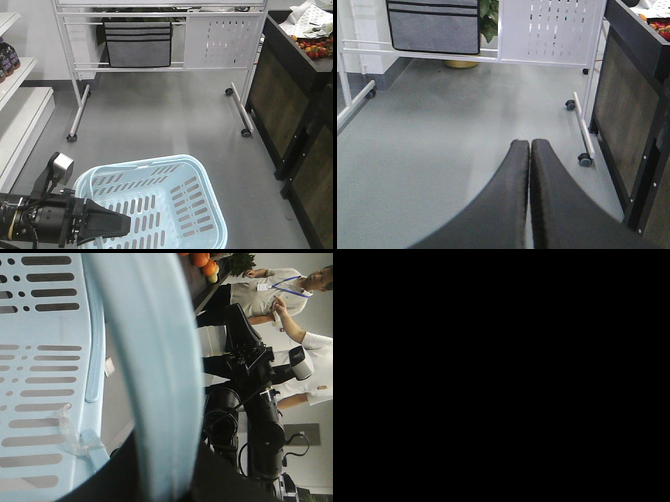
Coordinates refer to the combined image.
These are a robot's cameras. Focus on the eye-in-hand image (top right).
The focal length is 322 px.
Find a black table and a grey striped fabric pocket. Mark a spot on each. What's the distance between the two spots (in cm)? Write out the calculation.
Black table: pixel (627, 100), depth ≈ 122.5 cm
Grey striped fabric pocket: pixel (433, 21), depth ≈ 145.8 cm
Difference across the image ≈ 87.6 cm
Depth difference = 145.8 − 122.5 = 23.3 cm
Straight-line distance = √(difference across the image² + depth difference²) = √(87.6² + 23.3²) = 90.6 cm
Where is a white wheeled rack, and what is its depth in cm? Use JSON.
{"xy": [553, 24], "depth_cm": 147.8}
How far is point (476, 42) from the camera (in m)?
1.510
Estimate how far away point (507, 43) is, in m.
1.524
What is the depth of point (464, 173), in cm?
144.4
